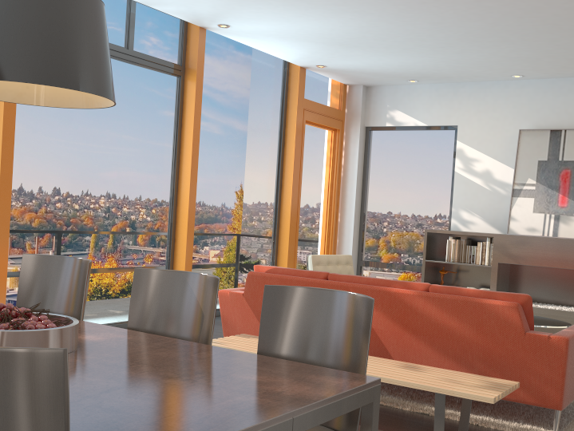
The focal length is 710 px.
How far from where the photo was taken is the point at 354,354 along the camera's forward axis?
2563 millimetres

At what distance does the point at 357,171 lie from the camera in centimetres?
1011

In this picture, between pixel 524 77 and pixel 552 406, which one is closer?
pixel 552 406

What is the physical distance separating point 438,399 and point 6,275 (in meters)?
3.68

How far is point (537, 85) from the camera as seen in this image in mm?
8863

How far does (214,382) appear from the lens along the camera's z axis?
86.1 inches

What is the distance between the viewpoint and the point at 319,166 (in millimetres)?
9888

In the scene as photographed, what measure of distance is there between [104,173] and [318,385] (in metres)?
5.02

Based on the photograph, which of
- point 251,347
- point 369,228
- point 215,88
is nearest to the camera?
point 251,347

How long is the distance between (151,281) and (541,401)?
249 cm

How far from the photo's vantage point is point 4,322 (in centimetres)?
249

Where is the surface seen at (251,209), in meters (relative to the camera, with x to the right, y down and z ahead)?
(-0.43, -0.07, 8.78)

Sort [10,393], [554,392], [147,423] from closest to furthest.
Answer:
[10,393] → [147,423] → [554,392]

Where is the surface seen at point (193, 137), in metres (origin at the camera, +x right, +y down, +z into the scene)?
(-0.98, -0.82, 7.53)

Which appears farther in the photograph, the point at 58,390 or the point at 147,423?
the point at 147,423

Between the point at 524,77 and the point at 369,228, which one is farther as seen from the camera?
the point at 369,228

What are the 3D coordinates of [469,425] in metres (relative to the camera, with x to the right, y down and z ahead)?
(1.13, 1.31, 4.33)

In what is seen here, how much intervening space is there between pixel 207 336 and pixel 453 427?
2.08 m

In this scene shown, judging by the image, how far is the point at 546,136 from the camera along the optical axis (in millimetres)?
8639

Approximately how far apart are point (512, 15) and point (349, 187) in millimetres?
4263

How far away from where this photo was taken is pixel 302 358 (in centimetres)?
271

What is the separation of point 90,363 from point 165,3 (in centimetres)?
508

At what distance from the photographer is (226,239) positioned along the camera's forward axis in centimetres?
839
